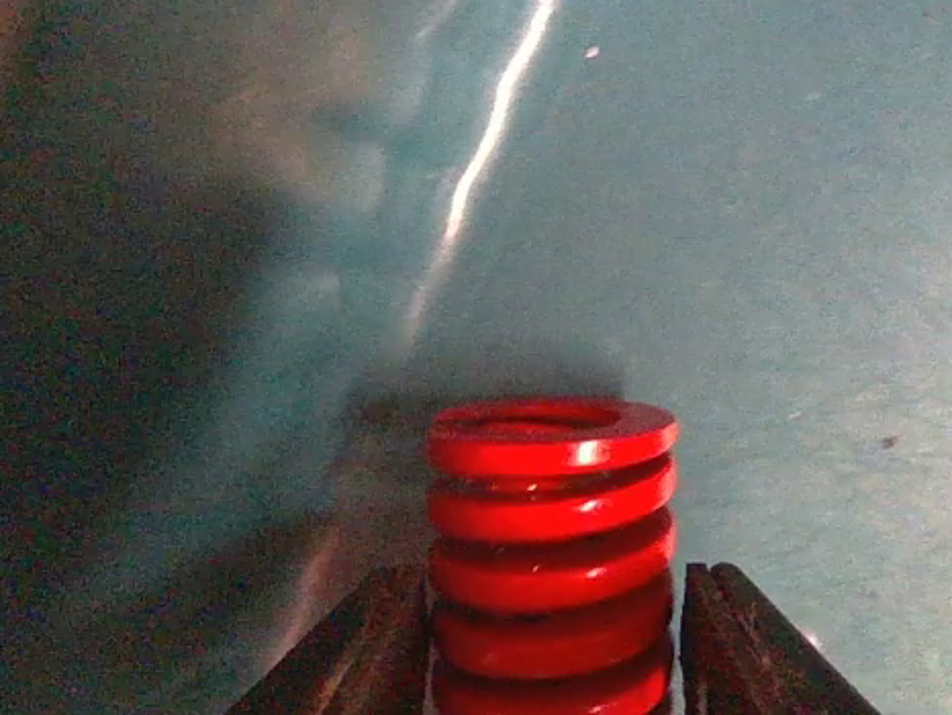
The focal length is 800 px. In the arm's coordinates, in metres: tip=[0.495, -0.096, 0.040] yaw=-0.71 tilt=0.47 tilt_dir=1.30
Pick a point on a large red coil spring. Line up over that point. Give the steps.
Large red coil spring: at (552, 515)
Going straight down, the gripper lands at: (551, 600)
Offset right in the image ≈ 0.003 m
Offset up in the image ≈ 0.013 m
Image right, in the arm's axes = (cos(yaw), sin(yaw)) = (cos(-0.71), sin(-0.71)) = (0.758, -0.652)
Image up, in the arm's axes = (-sin(yaw), cos(yaw)) = (0.652, 0.758)
Move = offset right * image right + offset up * image up = 0.003 * (0.758, -0.652) + 0.013 * (0.652, 0.758) = (0.011, 0.008) m
New position = tip + move = (0.495, -0.096) + (0.011, 0.008) = (0.506, -0.088) m
Length of the move = sqrt(0.011^2 + 0.008^2) = 0.014 m
Lined up to begin with (within 0.02 m)? 0.014 < 0.02, so yes
